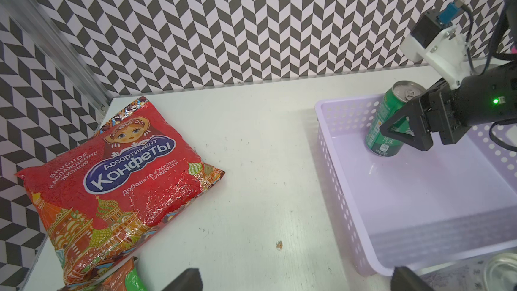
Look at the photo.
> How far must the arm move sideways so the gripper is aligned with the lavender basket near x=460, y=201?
From here, 286 mm to the right.
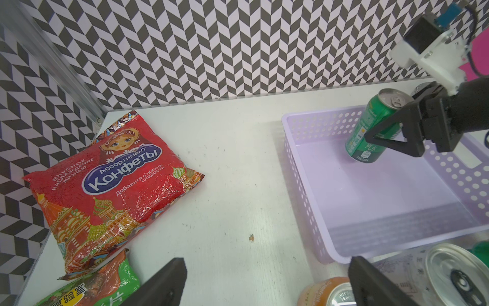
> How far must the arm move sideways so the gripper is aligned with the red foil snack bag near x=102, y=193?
From here, 267 mm to the left.
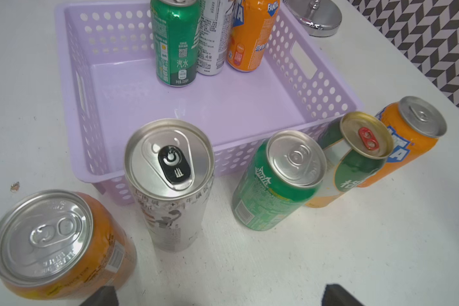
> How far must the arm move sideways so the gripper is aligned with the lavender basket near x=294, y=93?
From here, 148 mm to the right.
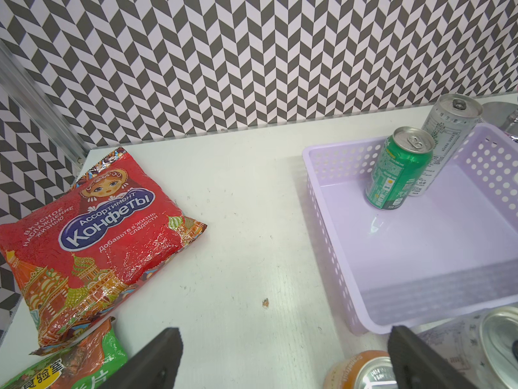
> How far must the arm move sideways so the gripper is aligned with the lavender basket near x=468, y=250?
From here, 293 mm to the right.
